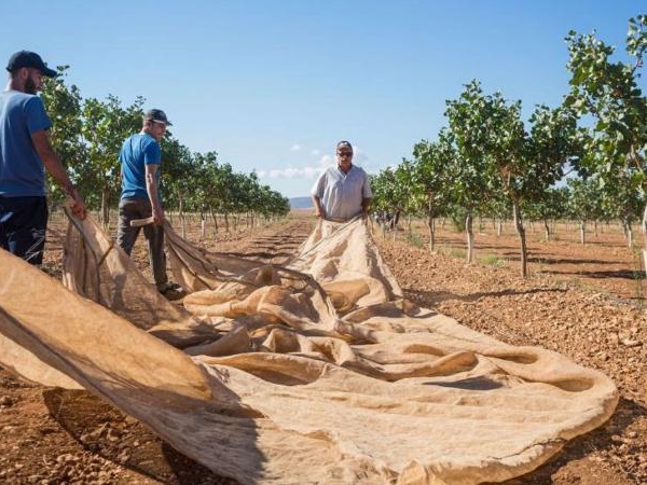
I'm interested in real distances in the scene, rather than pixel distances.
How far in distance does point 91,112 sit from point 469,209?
12.5 metres

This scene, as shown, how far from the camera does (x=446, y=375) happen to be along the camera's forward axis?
392cm

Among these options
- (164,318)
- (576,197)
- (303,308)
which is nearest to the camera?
(164,318)

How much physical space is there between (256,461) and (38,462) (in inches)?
38.0

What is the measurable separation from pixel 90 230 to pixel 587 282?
12.9 meters

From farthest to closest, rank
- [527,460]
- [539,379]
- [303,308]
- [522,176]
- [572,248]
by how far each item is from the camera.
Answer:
[572,248]
[522,176]
[303,308]
[539,379]
[527,460]

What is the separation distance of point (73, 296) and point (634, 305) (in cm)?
828

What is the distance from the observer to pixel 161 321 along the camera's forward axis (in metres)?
4.42

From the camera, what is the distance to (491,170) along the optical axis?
14781 millimetres

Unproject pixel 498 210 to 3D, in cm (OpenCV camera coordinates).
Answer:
(1185, -214, 3716)

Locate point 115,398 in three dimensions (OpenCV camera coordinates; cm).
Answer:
(-91, 68, 251)

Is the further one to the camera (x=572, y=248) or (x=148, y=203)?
(x=572, y=248)

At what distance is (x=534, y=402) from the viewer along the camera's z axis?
3.39 metres

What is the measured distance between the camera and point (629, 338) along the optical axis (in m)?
5.90

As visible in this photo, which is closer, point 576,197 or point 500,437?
point 500,437

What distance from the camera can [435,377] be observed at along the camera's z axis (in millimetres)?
3839

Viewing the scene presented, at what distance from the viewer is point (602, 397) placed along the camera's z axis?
3.35 m

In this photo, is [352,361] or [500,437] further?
[352,361]

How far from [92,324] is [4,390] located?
48.5 inches

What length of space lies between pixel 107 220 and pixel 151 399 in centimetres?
1753

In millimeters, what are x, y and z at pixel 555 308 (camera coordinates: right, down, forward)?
(3485, 995, 8195)

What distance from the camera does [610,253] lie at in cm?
2617

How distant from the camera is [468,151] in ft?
46.3
